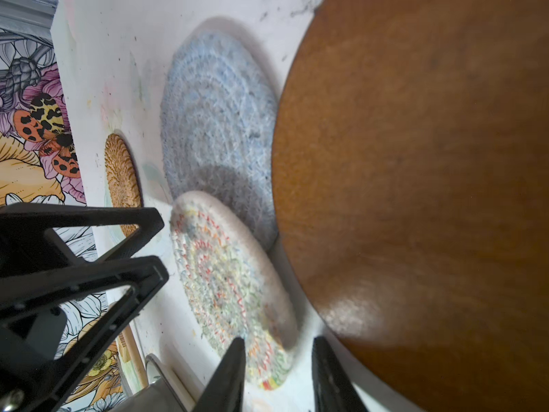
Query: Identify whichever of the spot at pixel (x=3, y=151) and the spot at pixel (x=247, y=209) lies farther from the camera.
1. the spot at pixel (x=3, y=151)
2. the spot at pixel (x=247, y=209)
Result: 1
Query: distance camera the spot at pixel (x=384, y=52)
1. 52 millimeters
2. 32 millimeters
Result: 1
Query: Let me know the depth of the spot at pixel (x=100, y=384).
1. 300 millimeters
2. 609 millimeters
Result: 2
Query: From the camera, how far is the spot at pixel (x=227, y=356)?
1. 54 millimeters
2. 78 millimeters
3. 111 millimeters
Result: 2
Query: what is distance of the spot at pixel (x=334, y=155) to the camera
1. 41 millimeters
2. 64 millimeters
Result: 2
